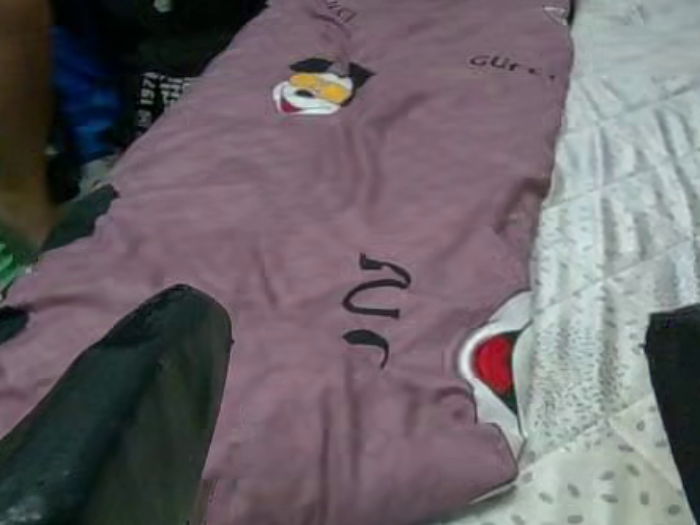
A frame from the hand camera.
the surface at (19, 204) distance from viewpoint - 1.03 m.
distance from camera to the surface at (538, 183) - 0.54 m.
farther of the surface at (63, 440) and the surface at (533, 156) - The surface at (533, 156).
